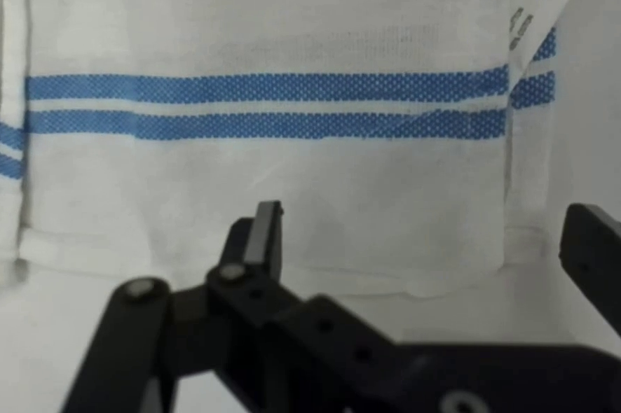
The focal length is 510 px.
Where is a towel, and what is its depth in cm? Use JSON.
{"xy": [270, 55], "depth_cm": 18.4}
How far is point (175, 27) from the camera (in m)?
0.190
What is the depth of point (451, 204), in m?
0.182
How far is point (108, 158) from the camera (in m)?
0.213
